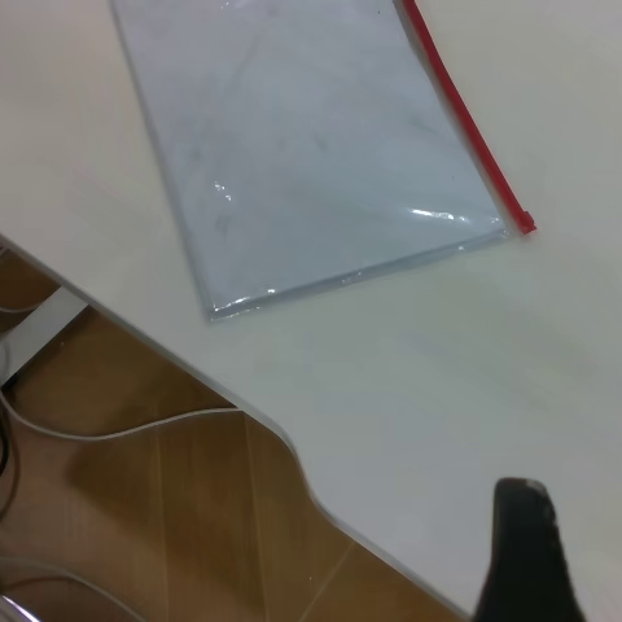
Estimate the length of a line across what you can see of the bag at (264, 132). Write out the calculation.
Actual size ≈ 23.1 cm
Opposite edges: (160, 164), (449, 77)
Apparent size = √((449 − 160)² + (164 − 77)²) = 302 px
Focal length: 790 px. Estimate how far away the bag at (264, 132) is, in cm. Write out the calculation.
Depth = focal length × actual size ÷ apparent size = 790 × 23.1 ÷ 302 = 60.4 cm
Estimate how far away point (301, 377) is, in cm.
49.6
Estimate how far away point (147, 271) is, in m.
0.522
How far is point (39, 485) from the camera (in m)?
1.238
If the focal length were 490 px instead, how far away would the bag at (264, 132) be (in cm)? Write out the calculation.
Depth = focal length × actual size ÷ apparent size = 490 × 23.1 ÷ 302 = 37.5 cm
